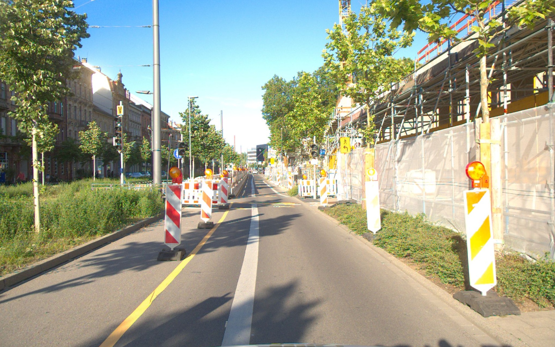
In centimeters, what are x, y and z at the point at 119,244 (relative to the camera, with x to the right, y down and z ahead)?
(-340, 147, 978)

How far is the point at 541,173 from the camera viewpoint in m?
6.60

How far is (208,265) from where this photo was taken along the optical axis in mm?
7684

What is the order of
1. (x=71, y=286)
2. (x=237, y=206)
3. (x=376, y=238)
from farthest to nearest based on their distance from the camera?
(x=237, y=206) → (x=376, y=238) → (x=71, y=286)

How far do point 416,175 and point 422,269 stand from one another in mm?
5060

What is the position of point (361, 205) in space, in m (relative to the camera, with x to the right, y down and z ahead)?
(2.91, 1.21, 17.02)

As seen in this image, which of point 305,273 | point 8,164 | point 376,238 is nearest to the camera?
point 305,273

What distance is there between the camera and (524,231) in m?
7.05

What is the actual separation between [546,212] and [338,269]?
307 centimetres

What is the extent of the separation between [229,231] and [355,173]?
8794 millimetres

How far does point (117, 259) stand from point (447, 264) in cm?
547

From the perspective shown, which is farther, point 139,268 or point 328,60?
point 328,60

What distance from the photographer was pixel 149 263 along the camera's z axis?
783 centimetres

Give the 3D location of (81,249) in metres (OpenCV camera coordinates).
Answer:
(-3.68, 1.37, 8.56)

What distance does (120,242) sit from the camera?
1005 cm

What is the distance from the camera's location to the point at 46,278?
6680mm

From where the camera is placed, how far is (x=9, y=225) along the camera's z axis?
10022 mm

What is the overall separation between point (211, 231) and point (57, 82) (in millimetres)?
4889

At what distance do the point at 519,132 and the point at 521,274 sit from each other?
2.50m

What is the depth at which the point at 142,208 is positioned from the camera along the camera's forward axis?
14507 millimetres

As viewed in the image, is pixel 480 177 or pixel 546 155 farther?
pixel 480 177

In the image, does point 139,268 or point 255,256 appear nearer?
point 139,268

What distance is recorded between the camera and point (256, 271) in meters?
7.25
